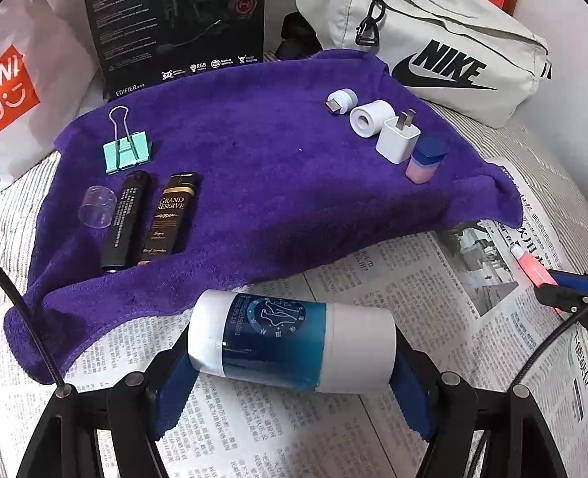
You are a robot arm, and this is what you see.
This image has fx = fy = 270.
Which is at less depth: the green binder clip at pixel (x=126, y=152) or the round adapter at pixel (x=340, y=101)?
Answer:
The green binder clip is in front.
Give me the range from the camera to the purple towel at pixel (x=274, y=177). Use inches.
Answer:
I'd say 7.4in.
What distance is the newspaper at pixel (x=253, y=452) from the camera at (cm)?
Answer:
Close to 9.9cm.
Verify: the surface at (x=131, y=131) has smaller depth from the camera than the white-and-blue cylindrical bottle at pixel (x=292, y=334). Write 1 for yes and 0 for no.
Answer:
0
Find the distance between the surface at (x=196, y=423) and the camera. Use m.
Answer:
Estimated at 0.105m.
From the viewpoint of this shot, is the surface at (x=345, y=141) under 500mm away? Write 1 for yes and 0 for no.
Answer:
1
